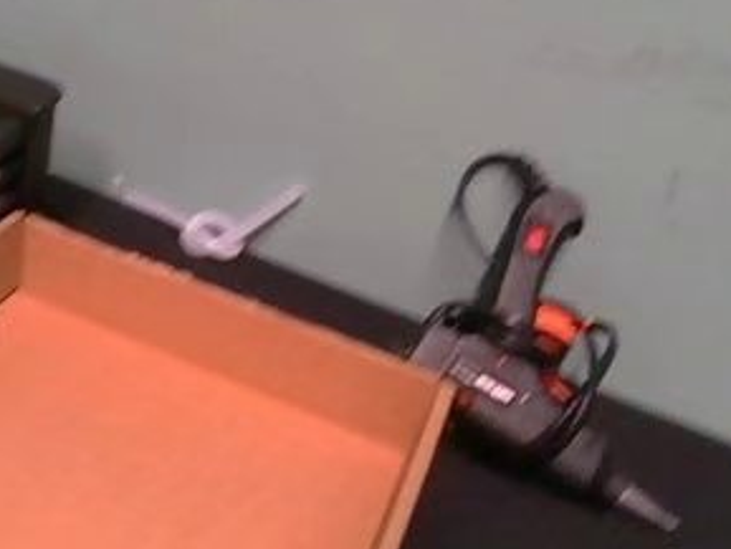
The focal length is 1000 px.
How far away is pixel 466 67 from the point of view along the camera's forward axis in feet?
1.44

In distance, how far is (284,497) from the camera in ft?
1.23

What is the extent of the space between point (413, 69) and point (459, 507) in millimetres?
187

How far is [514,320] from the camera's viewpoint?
0.41 m

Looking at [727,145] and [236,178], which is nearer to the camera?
[727,145]

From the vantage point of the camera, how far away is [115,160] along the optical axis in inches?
20.39

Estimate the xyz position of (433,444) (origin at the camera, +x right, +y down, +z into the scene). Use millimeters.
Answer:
(24, 61, 365)

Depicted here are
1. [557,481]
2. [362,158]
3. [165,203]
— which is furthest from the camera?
[165,203]

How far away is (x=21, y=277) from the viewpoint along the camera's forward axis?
0.43 metres

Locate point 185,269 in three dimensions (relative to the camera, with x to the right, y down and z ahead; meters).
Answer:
(-0.088, -0.003, 0.484)

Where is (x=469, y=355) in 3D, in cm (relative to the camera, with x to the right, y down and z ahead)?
(4.0, 3.3, 41.3)

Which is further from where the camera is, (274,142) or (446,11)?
(274,142)

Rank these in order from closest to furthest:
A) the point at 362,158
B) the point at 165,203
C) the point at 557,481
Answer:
1. the point at 557,481
2. the point at 362,158
3. the point at 165,203

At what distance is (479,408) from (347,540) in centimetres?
8.2

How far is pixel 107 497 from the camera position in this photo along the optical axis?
34.8 centimetres

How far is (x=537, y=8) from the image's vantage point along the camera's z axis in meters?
0.42

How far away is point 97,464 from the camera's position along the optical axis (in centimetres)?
36.0

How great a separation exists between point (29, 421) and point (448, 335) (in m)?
0.17

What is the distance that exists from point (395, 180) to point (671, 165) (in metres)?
0.12

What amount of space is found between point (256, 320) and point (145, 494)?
88mm

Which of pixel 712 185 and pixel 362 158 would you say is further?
pixel 362 158

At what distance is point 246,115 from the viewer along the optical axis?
0.48 m

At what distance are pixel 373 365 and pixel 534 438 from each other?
0.07 metres
